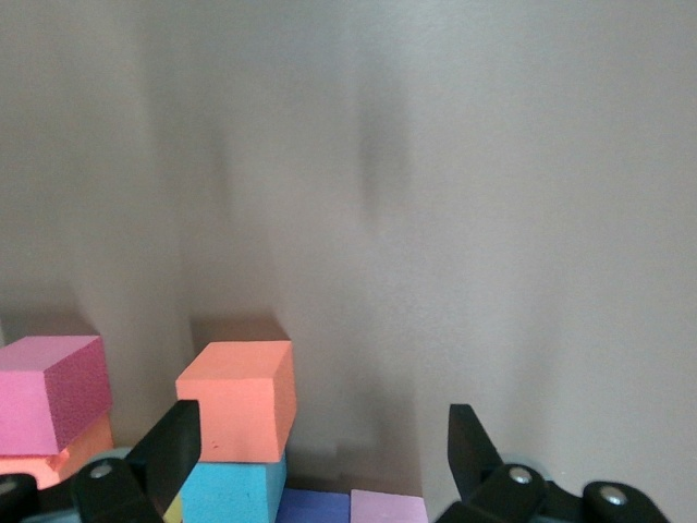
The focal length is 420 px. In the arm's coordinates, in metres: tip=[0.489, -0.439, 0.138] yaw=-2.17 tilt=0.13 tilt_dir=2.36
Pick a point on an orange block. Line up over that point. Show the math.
Orange block: at (241, 381)
Going straight down, the gripper lands at: (342, 309)
Offset right in the image ≈ -0.060 m
Offset up in the image ≈ -0.026 m
Image right, in the arm's axes = (cos(yaw), sin(yaw)) = (cos(-2.17), sin(-2.17)) = (-0.564, -0.826)
Image up, in the arm's axes = (-sin(yaw), cos(yaw)) = (0.826, -0.564)
Move = offset right × image right + offset up × image up = -0.060 × (-0.564, -0.826) + (-0.026) × (0.826, -0.564) = (0.012, 0.064) m
New position = tip + move = (0.489, -0.439) + (0.012, 0.064) = (0.501, -0.375) m
Distance to move = √(0.012² + 0.064²) = 0.065 m
Lined up before the move (within 0.02 m)? 0.065 ≥ 0.02, so no
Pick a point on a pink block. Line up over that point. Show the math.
Pink block: at (54, 378)
Going straight down, the gripper lands at: (342, 309)
Offset right in the image ≈ -0.185 m
Offset up in the image ≈ -0.031 m
Image right, in the arm's axes = (cos(yaw), sin(yaw)) = (cos(-2.17), sin(-2.17)) = (-0.564, -0.826)
Image up, in the arm's axes = (-sin(yaw), cos(yaw)) = (0.826, -0.564)
Move = offset right × image right + offset up × image up = -0.185 × (-0.564, -0.826) + (-0.031) × (0.826, -0.564) = (0.079, 0.170) m
New position = tip + move = (0.489, -0.439) + (0.079, 0.170) = (0.568, -0.269) m
Distance to move = √(0.079² + 0.170²) = 0.187 m
Lined up before the move (within 0.02 m)? 0.187 ≥ 0.02, so no
